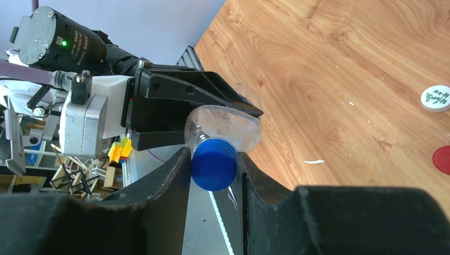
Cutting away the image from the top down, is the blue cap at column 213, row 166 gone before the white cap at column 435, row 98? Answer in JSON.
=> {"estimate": "no"}
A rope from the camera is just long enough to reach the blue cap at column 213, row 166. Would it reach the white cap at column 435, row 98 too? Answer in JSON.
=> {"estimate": "no"}
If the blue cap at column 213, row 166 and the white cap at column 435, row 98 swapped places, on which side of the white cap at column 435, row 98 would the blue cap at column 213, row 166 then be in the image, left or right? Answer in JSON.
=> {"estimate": "right"}
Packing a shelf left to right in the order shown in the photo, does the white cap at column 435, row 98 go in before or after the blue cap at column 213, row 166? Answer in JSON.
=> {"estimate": "after"}
